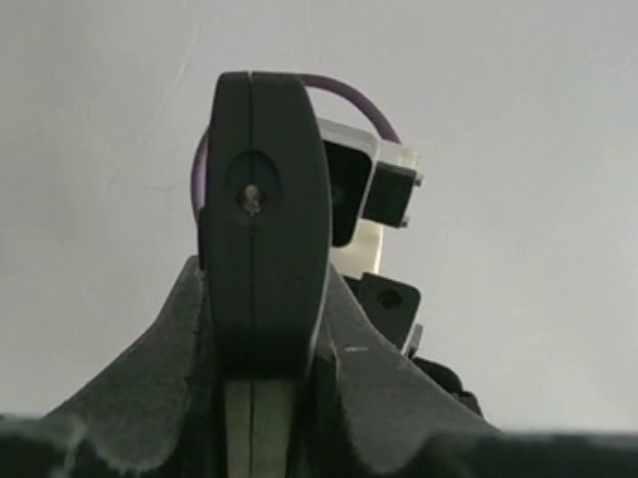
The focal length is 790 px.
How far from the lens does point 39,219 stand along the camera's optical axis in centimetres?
81.6

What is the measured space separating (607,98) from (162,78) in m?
0.47

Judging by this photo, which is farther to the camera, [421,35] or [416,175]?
[421,35]

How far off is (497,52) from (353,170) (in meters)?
0.59

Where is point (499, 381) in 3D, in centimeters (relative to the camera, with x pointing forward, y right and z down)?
(90.8, 19.8, 15.6)

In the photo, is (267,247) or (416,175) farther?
(416,175)

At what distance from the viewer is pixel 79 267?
2.728 ft

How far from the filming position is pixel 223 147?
8.6 centimetres

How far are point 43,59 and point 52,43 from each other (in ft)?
0.06

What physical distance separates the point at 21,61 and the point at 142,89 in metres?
0.13

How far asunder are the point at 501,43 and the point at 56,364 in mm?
584

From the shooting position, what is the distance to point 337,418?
8.0 cm

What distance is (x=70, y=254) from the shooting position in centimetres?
82.7

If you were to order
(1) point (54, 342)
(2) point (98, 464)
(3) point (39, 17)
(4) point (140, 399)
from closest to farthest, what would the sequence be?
(2) point (98, 464), (4) point (140, 399), (3) point (39, 17), (1) point (54, 342)

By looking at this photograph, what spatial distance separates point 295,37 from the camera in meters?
0.81

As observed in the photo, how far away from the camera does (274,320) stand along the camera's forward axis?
90 mm

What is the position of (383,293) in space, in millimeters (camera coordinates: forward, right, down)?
(276, 21, 18)

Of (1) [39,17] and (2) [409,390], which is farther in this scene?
(1) [39,17]

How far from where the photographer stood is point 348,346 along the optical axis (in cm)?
10.1

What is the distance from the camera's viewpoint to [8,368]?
2.775 ft

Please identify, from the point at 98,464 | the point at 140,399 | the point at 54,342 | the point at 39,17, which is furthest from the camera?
the point at 54,342

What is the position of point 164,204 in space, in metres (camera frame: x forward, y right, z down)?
(0.829, -0.164, -0.037)
